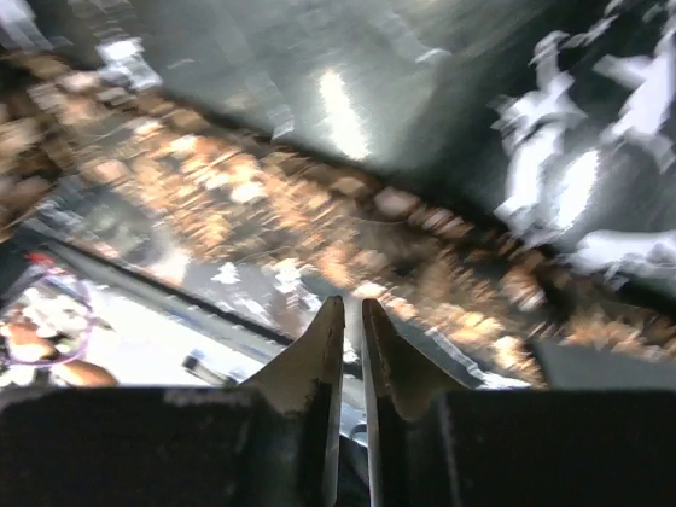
<question>For this image, is the camera closer to pixel (x=309, y=331) or not, when compared with pixel (x=277, y=57)?</question>
<answer>no</answer>
<question>For this image, is the camera closer to pixel (x=610, y=47) or not, when compared with pixel (x=500, y=180)?</question>
<answer>yes</answer>
<question>For this image, is the camera closer to pixel (x=421, y=216) or not, when compared with pixel (x=532, y=425)?</question>
<answer>no</answer>
